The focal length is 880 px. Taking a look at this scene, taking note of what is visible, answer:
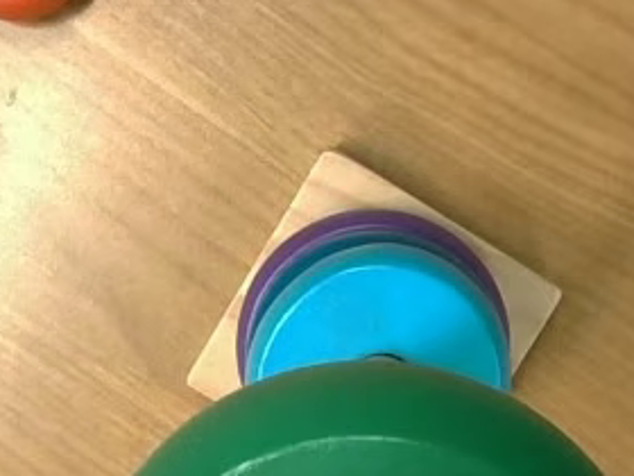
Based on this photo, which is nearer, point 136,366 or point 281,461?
point 281,461

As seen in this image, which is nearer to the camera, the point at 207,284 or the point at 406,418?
the point at 406,418

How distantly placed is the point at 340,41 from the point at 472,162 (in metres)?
0.055

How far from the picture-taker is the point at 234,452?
0.080 metres

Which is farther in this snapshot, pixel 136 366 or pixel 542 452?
pixel 136 366

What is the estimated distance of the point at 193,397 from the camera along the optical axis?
284 mm

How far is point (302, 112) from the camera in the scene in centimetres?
27.5

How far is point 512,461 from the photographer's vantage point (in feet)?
0.259

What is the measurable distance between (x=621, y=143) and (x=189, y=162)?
13.5cm

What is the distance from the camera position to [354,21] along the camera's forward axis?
272 millimetres

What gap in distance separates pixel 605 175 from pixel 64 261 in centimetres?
17.3

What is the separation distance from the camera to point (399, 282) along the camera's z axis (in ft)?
0.663

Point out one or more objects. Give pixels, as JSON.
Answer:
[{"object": "light blue ring", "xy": [377, 316]}]

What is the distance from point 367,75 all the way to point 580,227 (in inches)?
3.24

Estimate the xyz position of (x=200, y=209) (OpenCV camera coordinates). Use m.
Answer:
(-0.036, -0.009, 0.279)

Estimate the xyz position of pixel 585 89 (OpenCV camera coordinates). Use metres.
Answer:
(0.084, -0.046, 0.272)

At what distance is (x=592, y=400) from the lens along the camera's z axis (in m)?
0.281

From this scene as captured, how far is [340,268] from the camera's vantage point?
0.671ft
